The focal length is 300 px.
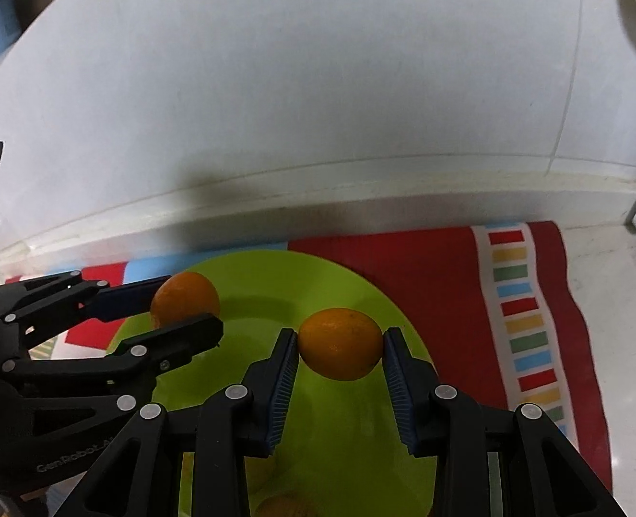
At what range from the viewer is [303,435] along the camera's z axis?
0.442ft

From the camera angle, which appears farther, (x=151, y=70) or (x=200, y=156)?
(x=200, y=156)

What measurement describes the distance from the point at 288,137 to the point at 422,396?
155mm

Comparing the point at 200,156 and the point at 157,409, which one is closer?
the point at 157,409

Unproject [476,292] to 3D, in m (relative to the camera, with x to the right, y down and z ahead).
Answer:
(0.099, 0.022, 0.167)

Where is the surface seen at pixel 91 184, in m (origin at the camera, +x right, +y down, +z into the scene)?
(-0.195, -0.062, 0.192)

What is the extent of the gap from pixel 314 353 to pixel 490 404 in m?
0.105

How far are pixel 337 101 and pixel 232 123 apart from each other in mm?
64

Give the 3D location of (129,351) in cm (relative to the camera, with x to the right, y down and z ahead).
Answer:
(-7.6, 3.7, 9.6)

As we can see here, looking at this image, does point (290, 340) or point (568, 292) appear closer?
point (290, 340)

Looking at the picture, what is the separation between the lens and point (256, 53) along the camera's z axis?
127mm

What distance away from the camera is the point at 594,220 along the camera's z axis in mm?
174

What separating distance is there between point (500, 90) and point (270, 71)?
0.134 m

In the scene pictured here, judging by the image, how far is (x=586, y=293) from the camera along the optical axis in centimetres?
14.9

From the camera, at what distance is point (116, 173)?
7.31 inches

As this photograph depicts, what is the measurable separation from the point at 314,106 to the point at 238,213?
0.292ft

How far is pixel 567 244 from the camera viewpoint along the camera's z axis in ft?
0.578

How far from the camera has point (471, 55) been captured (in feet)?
0.383

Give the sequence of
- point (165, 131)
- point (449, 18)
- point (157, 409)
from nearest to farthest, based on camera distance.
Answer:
point (157, 409) < point (449, 18) < point (165, 131)

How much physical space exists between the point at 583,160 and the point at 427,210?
0.474 ft

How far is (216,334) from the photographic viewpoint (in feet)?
0.450

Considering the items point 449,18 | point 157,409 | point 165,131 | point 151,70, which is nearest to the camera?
point 157,409

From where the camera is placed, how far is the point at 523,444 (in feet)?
0.160
